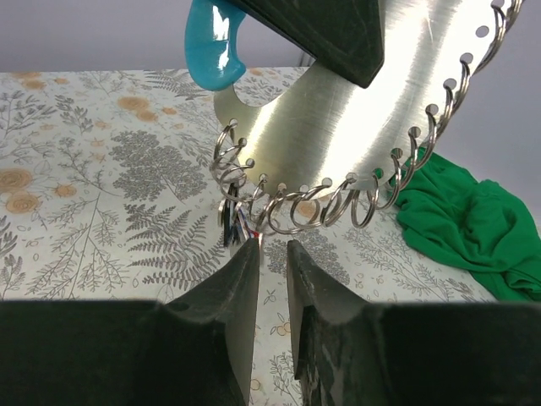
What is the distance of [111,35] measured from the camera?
1.881ft

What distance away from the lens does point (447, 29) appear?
112 mm

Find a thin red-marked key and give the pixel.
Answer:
[248, 226]

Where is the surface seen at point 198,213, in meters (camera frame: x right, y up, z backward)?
(-0.084, -0.008, -0.370)

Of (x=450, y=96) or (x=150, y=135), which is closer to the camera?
(x=450, y=96)

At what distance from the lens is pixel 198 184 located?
40.5 cm

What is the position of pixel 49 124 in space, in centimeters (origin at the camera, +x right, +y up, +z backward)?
(-28.9, 10.6, -42.2)

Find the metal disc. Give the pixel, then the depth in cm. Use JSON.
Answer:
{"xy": [355, 111], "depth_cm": 12.2}

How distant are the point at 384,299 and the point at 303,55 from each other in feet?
2.29

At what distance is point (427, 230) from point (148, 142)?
0.38 m

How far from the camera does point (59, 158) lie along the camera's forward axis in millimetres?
383

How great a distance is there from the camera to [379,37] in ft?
0.37

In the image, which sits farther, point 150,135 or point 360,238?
point 150,135

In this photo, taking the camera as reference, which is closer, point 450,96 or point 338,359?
point 338,359

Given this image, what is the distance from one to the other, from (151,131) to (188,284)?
257mm

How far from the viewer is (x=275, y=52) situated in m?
0.79

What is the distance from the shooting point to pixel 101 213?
339 millimetres

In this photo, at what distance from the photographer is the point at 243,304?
0.275 ft

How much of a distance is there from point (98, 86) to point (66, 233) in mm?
310
